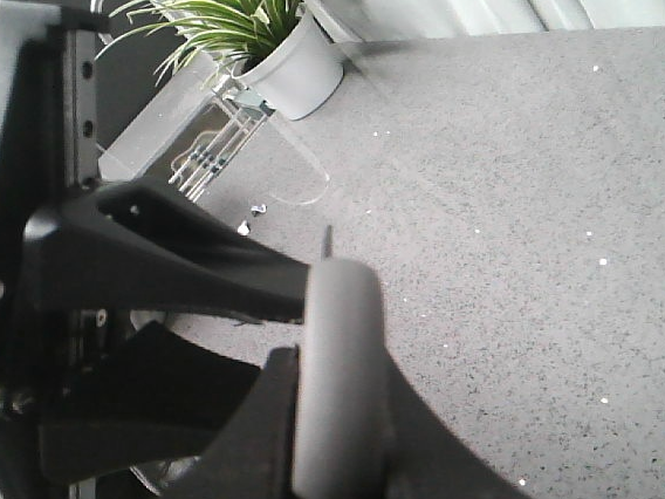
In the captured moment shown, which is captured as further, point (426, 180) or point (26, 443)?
point (426, 180)

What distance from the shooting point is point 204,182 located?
121.8 cm

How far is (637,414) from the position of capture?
0.36 meters

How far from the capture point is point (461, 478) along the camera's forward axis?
7.0 cm

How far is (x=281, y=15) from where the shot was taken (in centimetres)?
88.6

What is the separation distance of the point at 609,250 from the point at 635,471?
6.67 inches

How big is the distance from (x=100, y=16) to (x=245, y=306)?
0.09 metres

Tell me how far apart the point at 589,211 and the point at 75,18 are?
17.29 inches

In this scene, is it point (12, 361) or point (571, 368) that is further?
point (571, 368)

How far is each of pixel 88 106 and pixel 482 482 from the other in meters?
0.13

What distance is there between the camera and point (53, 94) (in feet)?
0.46

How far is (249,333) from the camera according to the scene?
0.71 meters

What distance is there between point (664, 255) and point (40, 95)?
412 millimetres

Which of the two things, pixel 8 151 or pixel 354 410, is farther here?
pixel 8 151

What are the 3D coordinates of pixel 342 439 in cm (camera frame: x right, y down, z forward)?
(0.1, 2.3, 7.1)

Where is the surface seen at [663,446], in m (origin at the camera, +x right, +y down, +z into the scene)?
(0.190, 0.113, 0.338)

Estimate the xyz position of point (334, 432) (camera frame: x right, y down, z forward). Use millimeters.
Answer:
(0, 22, 71)

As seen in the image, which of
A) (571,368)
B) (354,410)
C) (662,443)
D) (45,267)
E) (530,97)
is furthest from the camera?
(530,97)

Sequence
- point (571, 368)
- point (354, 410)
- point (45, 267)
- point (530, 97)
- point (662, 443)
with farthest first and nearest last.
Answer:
point (530, 97) > point (571, 368) > point (662, 443) > point (45, 267) > point (354, 410)

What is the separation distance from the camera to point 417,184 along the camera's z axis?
675mm

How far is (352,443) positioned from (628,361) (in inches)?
14.50

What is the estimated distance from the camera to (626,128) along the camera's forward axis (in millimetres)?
510

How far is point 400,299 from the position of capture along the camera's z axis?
568 mm
